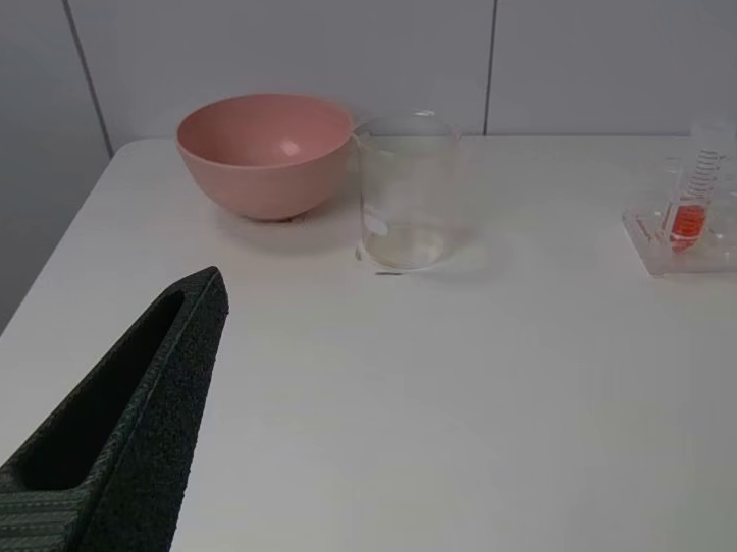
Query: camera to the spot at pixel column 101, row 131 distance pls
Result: 73.2 centimeters
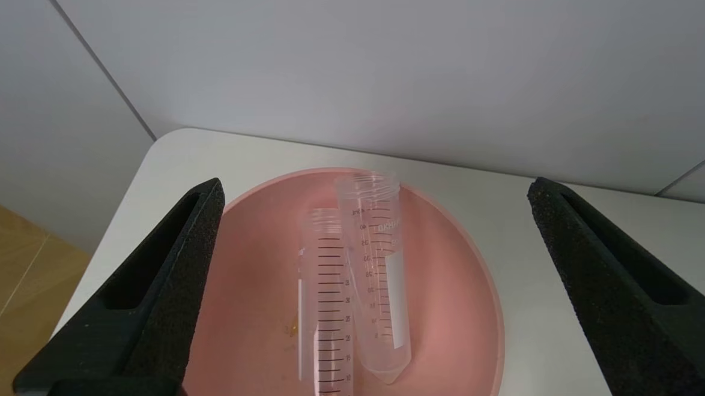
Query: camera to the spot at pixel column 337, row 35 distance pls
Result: 20.8 centimeters
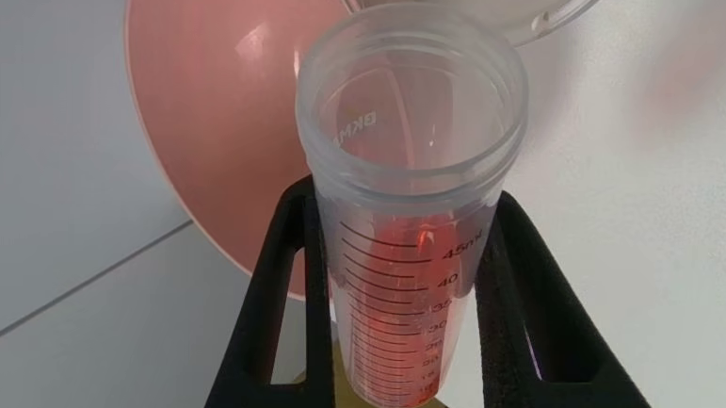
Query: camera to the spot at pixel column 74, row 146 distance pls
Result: 33.4 centimeters
